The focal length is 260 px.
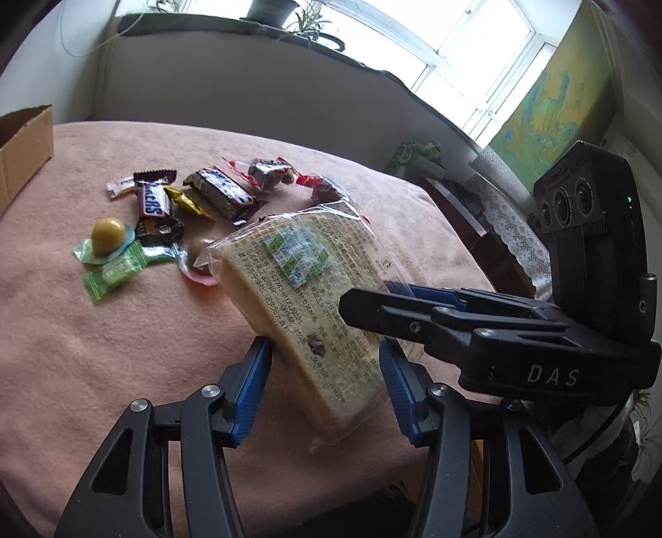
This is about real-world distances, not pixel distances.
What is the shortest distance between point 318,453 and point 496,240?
4.582 feet

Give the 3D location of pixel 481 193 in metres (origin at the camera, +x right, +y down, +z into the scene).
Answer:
(0.770, -0.391, 1.101)

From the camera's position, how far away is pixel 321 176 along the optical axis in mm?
250

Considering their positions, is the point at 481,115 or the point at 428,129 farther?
the point at 481,115

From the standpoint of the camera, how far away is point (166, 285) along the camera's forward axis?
5.37 inches

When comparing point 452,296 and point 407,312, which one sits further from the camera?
point 452,296

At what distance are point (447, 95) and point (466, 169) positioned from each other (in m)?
0.92

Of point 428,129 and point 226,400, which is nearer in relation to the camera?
point 226,400

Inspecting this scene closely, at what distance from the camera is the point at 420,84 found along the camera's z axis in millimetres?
1361

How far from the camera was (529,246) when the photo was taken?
0.90 metres

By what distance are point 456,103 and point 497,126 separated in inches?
16.85

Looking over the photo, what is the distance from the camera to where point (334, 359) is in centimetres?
11.2

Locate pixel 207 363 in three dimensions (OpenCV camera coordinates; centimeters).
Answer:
(-6.7, 5.1, 12.1)

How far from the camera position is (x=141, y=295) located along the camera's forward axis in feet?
0.40

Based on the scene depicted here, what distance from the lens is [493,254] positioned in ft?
3.97

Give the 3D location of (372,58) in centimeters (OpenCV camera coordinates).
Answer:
(26.5, -131.2, 117.6)

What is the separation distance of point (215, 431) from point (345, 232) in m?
0.11

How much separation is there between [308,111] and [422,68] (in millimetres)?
1280

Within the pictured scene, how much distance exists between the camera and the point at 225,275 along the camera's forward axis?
4.23 inches

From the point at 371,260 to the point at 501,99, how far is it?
2399 mm

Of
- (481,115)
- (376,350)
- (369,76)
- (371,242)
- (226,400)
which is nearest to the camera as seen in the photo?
(226,400)

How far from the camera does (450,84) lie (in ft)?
4.56

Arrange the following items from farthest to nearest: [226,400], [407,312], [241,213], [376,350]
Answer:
[241,213]
[376,350]
[407,312]
[226,400]
